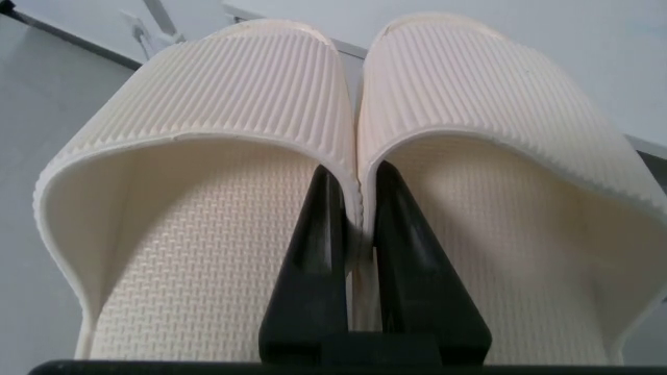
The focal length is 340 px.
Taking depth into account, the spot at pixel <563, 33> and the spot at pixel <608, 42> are 34 millimetres apart.
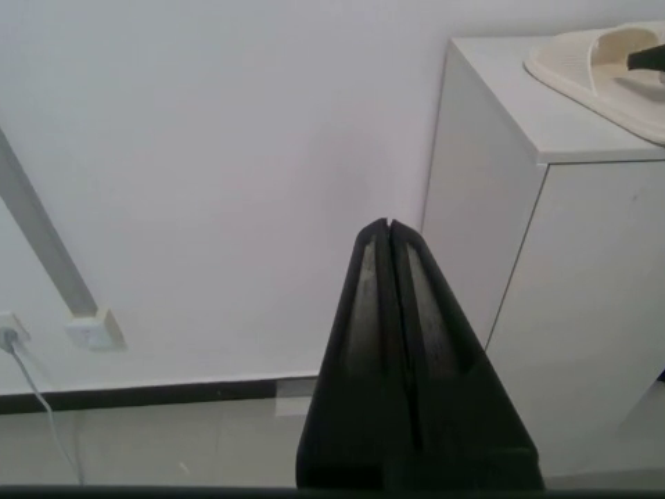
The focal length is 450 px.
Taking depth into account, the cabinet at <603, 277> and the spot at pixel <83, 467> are 866 millimetres apart.
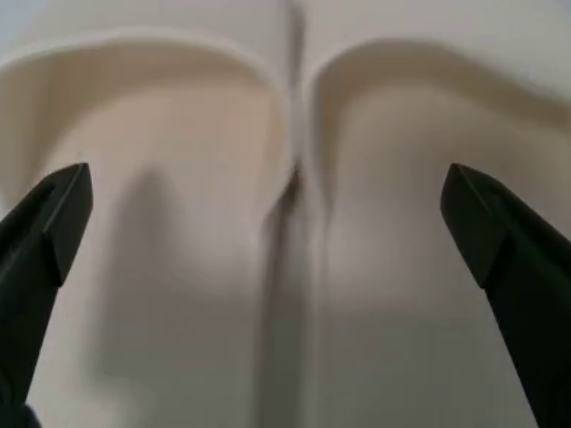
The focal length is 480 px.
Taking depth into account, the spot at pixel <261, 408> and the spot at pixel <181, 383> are 24 millimetres apart.
